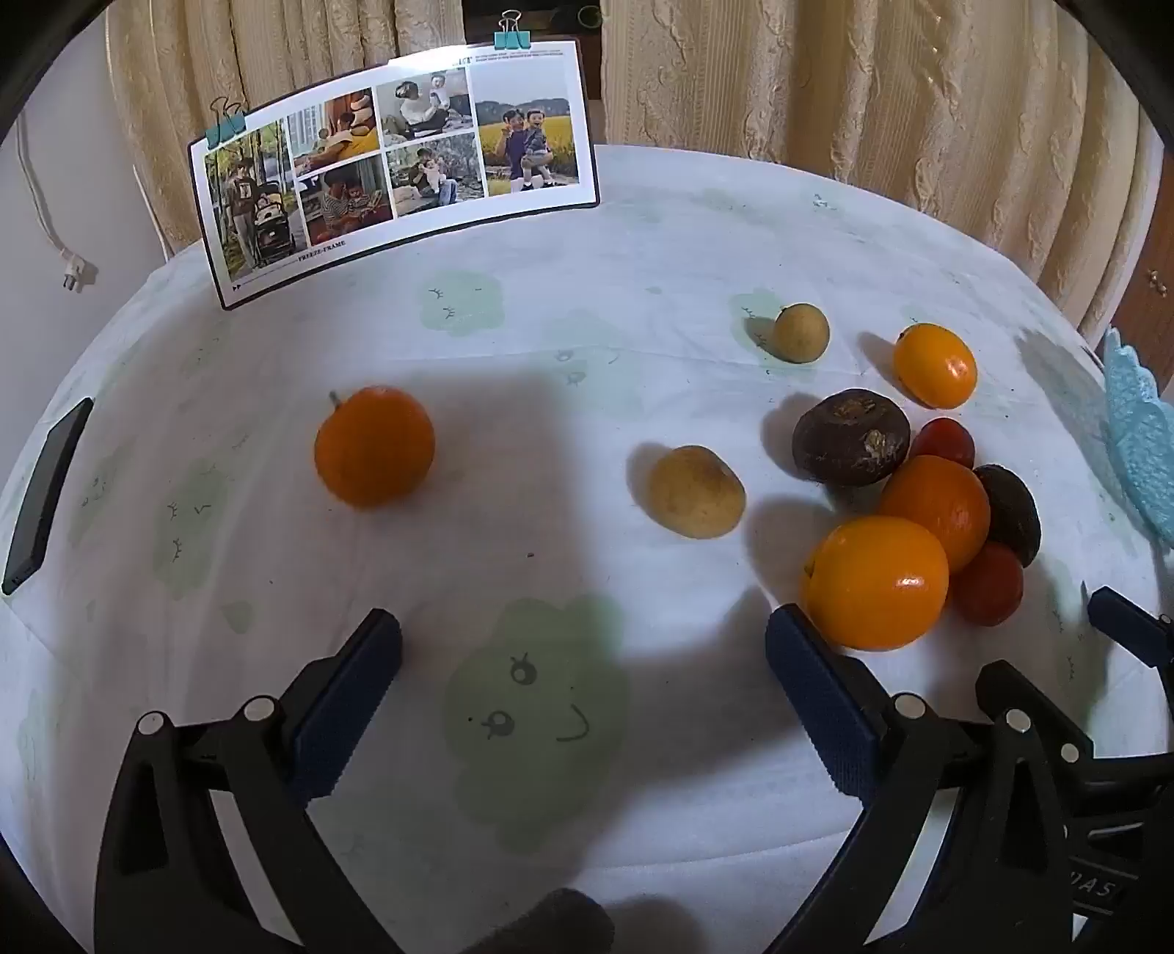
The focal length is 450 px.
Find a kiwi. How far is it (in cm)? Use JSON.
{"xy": [695, 494], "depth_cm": 12.0}
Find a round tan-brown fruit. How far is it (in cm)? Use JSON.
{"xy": [800, 332], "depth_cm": 16.4}
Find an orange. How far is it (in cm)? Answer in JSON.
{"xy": [878, 577], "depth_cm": 8.7}
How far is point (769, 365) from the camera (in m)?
0.176
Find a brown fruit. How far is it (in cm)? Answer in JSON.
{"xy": [853, 439], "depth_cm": 12.0}
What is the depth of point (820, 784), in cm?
8.4
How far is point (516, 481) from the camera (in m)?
0.141
